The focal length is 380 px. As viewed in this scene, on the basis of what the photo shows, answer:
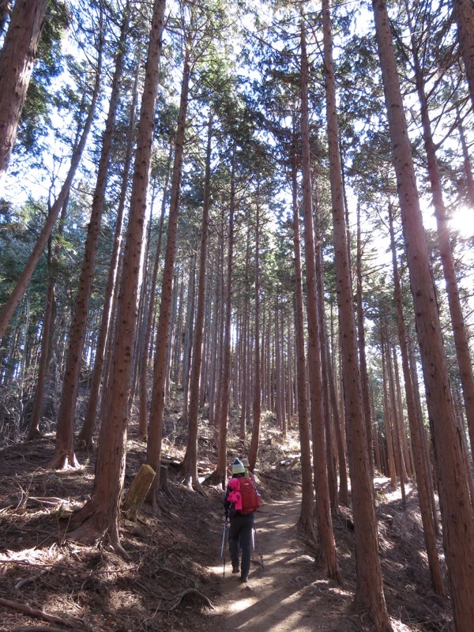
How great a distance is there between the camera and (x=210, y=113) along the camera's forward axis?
44.3 feet

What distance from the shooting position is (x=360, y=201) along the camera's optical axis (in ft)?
50.8

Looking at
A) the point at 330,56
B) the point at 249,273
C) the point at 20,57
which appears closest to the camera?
the point at 20,57

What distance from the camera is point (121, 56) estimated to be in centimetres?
1072

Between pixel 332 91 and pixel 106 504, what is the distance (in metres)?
8.53

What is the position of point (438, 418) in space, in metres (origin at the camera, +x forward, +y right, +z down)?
(4.67, 2.50, 1.27)

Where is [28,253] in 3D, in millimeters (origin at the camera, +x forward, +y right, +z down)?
(19281, -10708, -3218)

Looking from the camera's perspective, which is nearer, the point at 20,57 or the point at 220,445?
the point at 20,57

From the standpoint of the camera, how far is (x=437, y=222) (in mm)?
8609

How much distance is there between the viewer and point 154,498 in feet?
25.1

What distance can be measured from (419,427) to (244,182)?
11739 mm

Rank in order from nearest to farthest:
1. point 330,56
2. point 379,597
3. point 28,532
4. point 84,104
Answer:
point 28,532, point 379,597, point 330,56, point 84,104

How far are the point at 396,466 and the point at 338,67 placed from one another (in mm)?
28148

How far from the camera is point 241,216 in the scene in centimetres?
1683

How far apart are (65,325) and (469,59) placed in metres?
27.4

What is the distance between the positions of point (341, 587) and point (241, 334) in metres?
22.5

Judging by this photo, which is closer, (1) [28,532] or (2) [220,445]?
(1) [28,532]

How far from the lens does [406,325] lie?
20141 millimetres

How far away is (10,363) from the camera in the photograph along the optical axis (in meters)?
18.6

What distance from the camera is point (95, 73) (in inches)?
462

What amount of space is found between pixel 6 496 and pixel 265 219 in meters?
14.1

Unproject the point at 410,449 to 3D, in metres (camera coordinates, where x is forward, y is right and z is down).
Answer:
(34.09, 15.71, 12.13)

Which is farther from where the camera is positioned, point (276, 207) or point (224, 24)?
point (276, 207)
